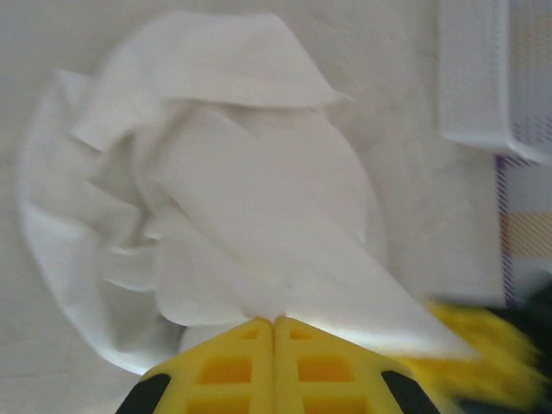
Question: Report the depth value at the surface at 62,279. Use cm. Just the number.
Answer: 22.2

Question: Find the distance between the surface at 70,133 and the surface at 62,279. Use cm. Just the number.
Answer: 9.9

Question: Depth to the surface at 70,133, please. Use cm. Just the number.
Answer: 23.0

Question: please estimate depth for the surface at 79,171
Use cm. Just the number.
Answer: 23.2

Question: So how far away from us is the surface at 57,34 in this picture, in cm? Just the number.
Answer: 23.0

Question: Where along the depth axis is the surface at 494,222, counting from the camera, in cm? Just the number.
Answer: 59.5

Question: What's the length of the vector from the surface at 79,171 to the surface at 494,222, in cm? Just the number.
Answer: 64.3

Question: Is the surface at 59,190 less than 30 cm out from the lens?
Answer: yes

